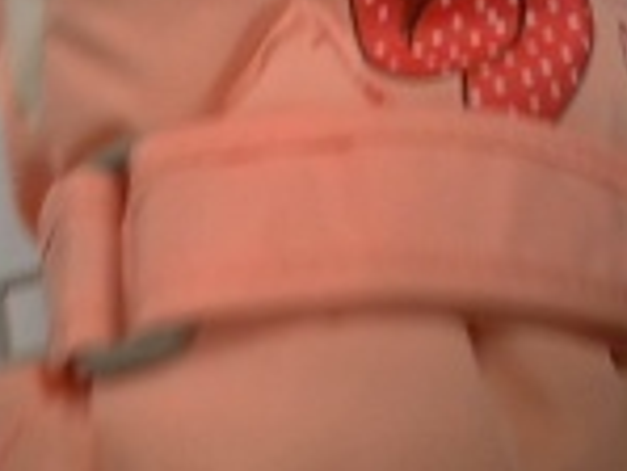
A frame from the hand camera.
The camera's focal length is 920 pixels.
Operator: Give the depth of the glove @ (363, 431) relative to the camera.
1: 88 mm 2: 139 mm
Robot: 1
Operator: Which is nearest the camera out of the point at (18, 250) and the point at (380, 56)?
1: the point at (18, 250) 2: the point at (380, 56)
Robot: 2
Operator: what depth is the point at (241, 435) at
1: 88 mm 2: 43 mm
Robot: 1
Operator: At what distance from the camera does the point at (187, 464) appear?
1: 265 mm 2: 152 mm 3: 87 mm
Robot: 3
Operator: Tell me how far into the scene the point at (254, 414) sits, measured from the camera.
1: 172 mm 2: 89 mm 3: 332 mm 4: 641 mm
Robot: 2
